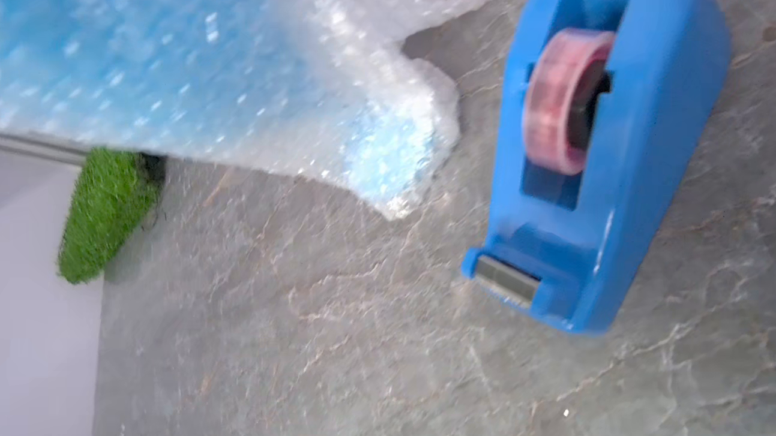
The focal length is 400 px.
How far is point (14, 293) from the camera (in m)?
0.628
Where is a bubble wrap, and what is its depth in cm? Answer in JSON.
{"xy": [165, 25], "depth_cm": 11.4}
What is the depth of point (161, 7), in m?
0.112
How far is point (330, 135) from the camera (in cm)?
19.8
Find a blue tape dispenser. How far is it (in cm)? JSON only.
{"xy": [622, 50], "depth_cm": 11.4}
